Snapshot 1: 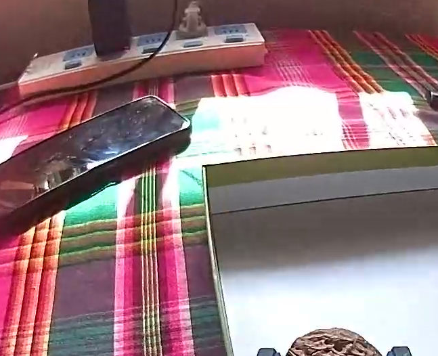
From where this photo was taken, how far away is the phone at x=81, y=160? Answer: 28.4 cm
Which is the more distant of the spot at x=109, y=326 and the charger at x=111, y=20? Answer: the charger at x=111, y=20
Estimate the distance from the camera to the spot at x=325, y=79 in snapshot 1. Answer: 39.0 cm
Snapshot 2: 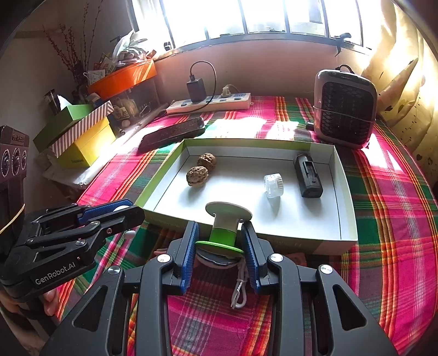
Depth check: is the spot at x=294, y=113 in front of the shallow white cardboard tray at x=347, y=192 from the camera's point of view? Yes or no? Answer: no
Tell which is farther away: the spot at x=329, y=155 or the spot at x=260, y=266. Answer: the spot at x=329, y=155
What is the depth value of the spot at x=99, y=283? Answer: 5.3 cm
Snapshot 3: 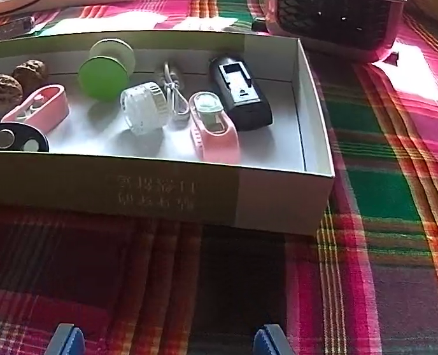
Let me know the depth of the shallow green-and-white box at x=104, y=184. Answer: 16.1 cm
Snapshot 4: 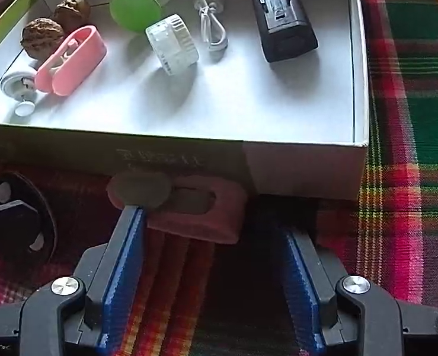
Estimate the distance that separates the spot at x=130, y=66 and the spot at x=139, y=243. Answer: 12.2 cm
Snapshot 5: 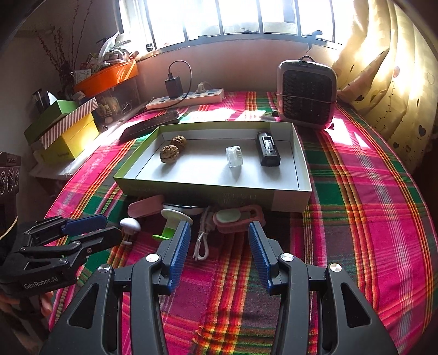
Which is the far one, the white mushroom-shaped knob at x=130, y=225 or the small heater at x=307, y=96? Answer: the small heater
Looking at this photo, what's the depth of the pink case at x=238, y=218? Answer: 15.2 cm
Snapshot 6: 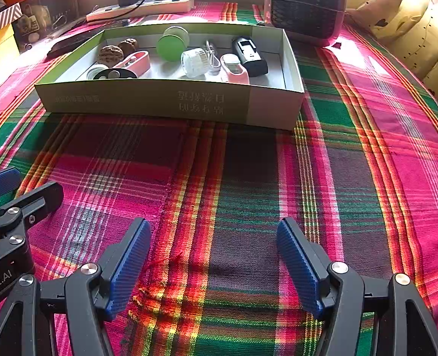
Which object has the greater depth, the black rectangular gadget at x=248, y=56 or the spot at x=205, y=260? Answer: the black rectangular gadget at x=248, y=56
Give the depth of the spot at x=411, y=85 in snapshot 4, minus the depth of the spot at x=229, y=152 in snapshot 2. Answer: -11.7 cm
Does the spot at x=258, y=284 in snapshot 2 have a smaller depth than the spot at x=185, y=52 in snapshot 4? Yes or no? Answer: yes
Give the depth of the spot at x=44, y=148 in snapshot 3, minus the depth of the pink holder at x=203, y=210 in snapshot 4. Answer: 6.4 cm
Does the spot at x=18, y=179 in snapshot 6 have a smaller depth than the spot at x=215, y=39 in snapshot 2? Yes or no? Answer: yes
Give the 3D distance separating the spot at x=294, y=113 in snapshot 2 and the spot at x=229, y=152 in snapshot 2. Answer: 23.5 cm
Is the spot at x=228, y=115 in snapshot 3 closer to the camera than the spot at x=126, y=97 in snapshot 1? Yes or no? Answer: yes
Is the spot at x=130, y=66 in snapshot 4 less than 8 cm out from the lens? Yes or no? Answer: no
